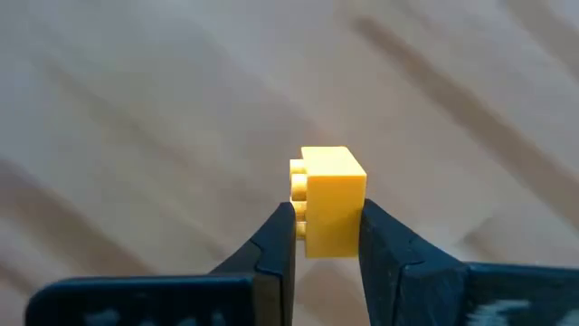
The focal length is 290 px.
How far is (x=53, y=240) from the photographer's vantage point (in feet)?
0.602

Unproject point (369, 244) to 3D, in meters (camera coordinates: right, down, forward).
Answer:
(0.019, 0.020, 0.074)

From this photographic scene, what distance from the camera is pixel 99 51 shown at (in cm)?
14.4

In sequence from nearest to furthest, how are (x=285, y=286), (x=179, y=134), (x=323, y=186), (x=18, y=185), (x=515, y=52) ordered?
(x=285, y=286)
(x=323, y=186)
(x=515, y=52)
(x=179, y=134)
(x=18, y=185)

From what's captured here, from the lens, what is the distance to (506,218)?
0.469 feet

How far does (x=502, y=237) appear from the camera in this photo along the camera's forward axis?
146mm

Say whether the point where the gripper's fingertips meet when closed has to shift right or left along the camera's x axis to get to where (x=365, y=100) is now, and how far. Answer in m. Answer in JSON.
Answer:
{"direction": "right", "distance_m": 0.022}

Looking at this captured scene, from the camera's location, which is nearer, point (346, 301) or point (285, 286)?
point (285, 286)

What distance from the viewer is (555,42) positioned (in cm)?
11.8

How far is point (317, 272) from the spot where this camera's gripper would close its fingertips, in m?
0.071

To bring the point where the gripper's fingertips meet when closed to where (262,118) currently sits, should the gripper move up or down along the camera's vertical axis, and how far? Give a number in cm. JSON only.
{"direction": "up", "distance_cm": 4.1}

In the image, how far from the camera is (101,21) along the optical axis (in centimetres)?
14.0

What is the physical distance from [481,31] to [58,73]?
0.666 feet

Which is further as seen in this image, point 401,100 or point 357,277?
point 401,100

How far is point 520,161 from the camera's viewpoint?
134 millimetres

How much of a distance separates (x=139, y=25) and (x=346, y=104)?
0.105 meters

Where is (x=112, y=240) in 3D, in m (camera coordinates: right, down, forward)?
(-0.111, 0.047, 0.178)

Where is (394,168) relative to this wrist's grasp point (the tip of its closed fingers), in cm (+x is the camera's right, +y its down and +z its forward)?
(3.8, -1.6, 3.3)

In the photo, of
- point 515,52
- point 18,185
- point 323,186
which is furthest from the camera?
point 18,185

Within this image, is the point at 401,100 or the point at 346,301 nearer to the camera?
the point at 401,100

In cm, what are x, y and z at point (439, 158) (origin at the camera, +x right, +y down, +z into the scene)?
(6.9, -0.3, 13.8)

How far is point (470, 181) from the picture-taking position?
5.50 inches

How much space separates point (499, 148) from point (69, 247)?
0.820 feet

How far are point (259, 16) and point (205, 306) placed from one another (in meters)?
0.125

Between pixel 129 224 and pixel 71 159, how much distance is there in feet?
0.159

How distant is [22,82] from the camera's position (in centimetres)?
15.5
